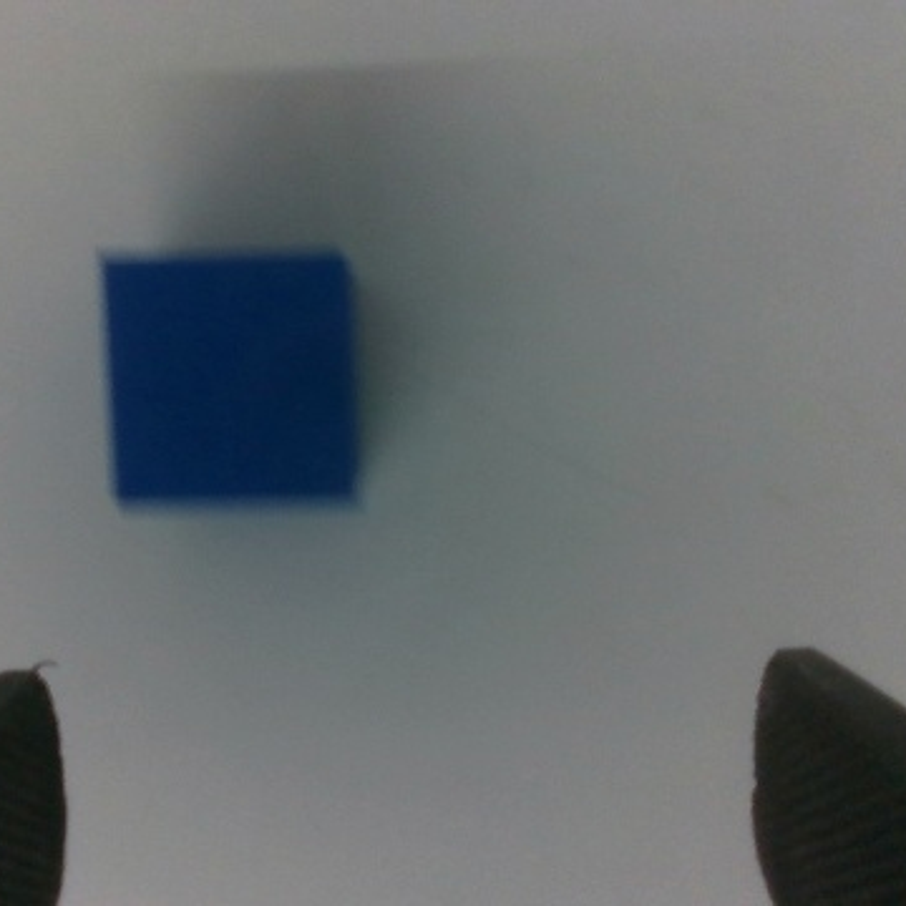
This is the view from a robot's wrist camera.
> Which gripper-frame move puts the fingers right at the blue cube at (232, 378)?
It needs 3.2 cm left, 0.1 cm up and 11.6 cm forward.
